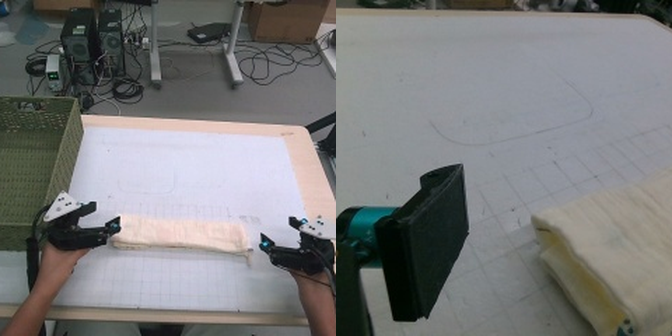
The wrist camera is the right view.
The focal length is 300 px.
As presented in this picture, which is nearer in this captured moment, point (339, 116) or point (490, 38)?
point (339, 116)

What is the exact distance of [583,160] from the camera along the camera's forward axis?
0.719 feet

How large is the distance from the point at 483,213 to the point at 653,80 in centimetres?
28.3

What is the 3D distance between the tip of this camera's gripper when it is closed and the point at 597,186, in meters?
0.098

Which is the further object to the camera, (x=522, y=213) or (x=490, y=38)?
(x=490, y=38)

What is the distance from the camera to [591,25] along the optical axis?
1.461 feet

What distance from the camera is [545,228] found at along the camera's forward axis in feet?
0.482

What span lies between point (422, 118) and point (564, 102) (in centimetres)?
12.5

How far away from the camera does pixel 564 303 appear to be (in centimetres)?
14.2

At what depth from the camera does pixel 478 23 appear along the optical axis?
37.9 centimetres

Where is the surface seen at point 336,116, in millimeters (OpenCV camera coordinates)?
(-110, -34, 220)

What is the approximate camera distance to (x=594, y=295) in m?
0.123

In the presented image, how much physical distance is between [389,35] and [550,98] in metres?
0.174

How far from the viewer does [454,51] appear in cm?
31.5

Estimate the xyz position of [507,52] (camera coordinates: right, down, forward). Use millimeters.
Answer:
(5, -125, 331)

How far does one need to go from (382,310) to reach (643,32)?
519mm

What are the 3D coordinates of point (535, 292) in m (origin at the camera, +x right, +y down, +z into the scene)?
(0.016, 0.060, 0.146)

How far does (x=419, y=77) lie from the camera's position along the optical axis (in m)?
0.270

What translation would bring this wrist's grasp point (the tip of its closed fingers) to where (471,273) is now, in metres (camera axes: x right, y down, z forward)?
(-0.042, 0.043, 0.039)

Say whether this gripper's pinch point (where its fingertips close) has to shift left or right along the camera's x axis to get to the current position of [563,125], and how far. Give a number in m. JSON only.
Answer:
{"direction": "right", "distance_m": 0.023}

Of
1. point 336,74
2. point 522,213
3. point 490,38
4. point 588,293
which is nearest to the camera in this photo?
point 588,293

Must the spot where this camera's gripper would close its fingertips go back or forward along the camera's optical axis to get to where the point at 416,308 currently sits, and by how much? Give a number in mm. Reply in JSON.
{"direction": "back", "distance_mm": 43}

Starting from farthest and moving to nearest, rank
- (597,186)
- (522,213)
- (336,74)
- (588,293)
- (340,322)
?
(336,74) → (597,186) → (522,213) → (588,293) → (340,322)

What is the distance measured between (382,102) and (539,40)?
8.61 inches

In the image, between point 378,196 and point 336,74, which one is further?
point 336,74

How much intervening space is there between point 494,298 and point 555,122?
0.153 meters

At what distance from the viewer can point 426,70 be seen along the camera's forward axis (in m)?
0.279
